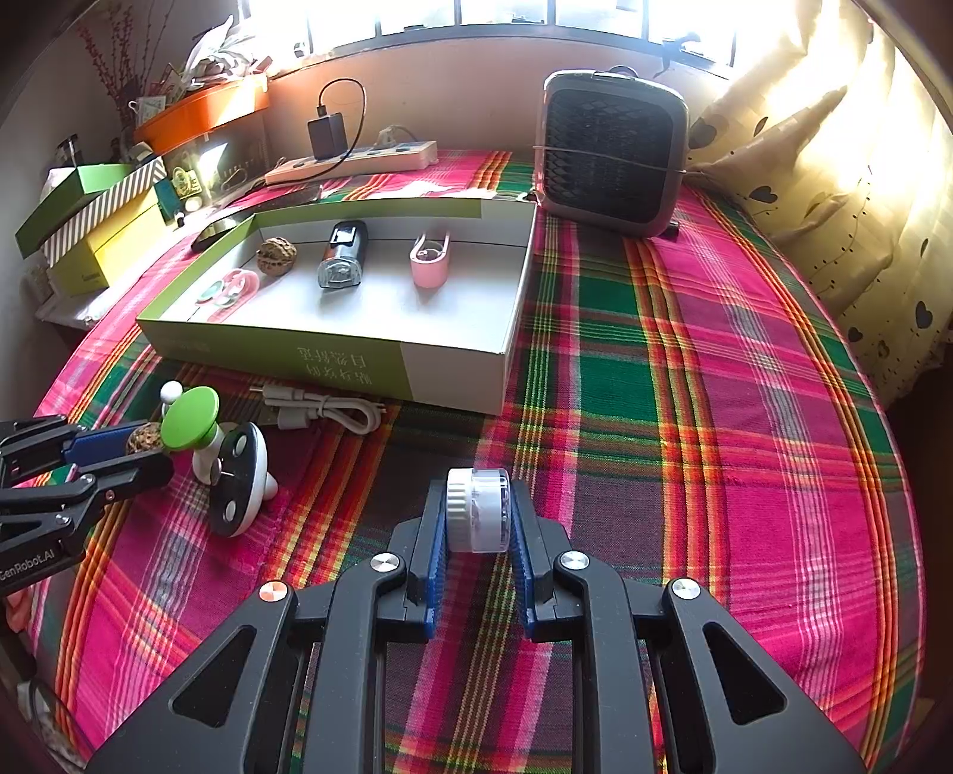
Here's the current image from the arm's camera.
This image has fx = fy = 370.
<question>how wide would u say the small jar at [477, 510] is
A. 33 mm
B. 19 mm</question>
<answer>B. 19 mm</answer>
<question>What depth does the camera see the heater at [610, 152] at?
A. 207 mm
B. 140 mm</question>
<answer>A. 207 mm</answer>
